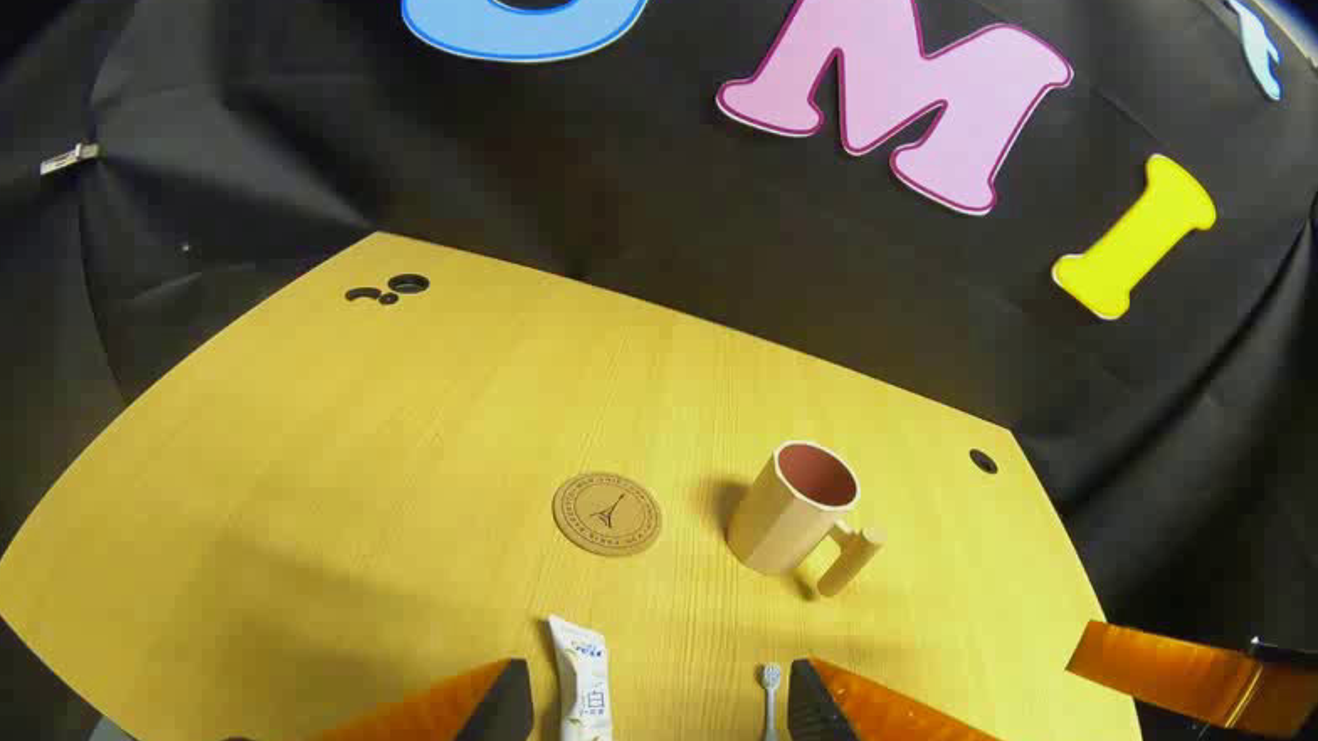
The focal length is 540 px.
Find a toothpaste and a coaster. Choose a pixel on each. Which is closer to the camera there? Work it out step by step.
Toothpaste: at (585, 694), depth: about 27.3 cm
Coaster: at (609, 515), depth: about 42.6 cm
Depths: 27.3 < 42.6
Closer to the camera: toothpaste
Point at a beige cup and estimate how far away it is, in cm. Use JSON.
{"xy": [796, 506], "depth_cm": 37.3}
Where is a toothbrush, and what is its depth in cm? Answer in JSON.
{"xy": [774, 674], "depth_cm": 34.8}
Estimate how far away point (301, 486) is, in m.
0.344
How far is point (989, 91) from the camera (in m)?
0.403
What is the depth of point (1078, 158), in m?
0.419
